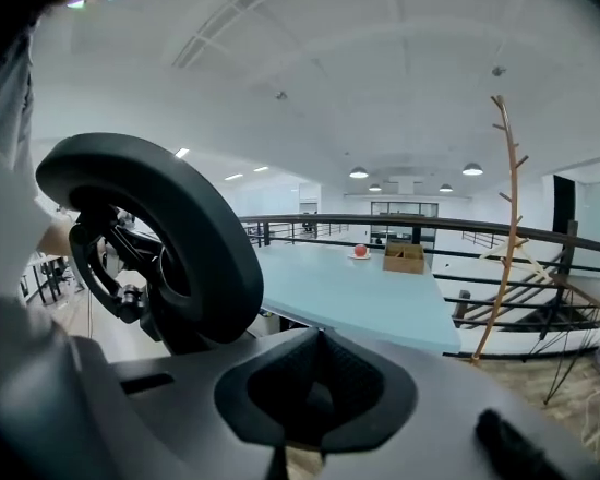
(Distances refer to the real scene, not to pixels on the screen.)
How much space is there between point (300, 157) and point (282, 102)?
1605mm

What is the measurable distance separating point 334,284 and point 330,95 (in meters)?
4.071

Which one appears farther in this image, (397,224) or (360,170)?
(360,170)

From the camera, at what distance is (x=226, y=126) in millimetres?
2681

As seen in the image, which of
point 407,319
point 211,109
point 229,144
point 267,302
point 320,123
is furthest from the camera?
point 320,123

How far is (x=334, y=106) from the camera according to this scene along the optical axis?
10.712ft

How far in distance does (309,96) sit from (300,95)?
192mm

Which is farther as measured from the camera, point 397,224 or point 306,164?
point 306,164

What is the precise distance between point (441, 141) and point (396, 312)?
591.2 centimetres

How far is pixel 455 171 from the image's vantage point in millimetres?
4834

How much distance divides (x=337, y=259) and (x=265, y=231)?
104.3 centimetres

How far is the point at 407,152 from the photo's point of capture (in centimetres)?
467.8

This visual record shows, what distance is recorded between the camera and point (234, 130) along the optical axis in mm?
2836

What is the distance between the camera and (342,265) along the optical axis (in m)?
0.866

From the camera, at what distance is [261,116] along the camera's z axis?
315.3 centimetres

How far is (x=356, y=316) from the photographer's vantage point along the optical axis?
16.23 inches

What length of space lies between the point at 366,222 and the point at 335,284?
77.0cm

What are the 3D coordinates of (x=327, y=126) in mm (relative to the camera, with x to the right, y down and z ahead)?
(709, -3229, 4113)

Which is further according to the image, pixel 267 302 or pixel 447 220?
pixel 447 220

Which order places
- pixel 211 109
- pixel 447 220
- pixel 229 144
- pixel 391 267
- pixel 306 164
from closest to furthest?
pixel 391 267 → pixel 447 220 → pixel 211 109 → pixel 229 144 → pixel 306 164

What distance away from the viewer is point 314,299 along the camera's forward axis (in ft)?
1.720

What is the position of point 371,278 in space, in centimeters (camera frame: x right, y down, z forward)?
(31.0, 16.9, 66.5)

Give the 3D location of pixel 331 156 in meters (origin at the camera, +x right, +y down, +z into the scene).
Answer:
(1.109, -3.150, 5.770)
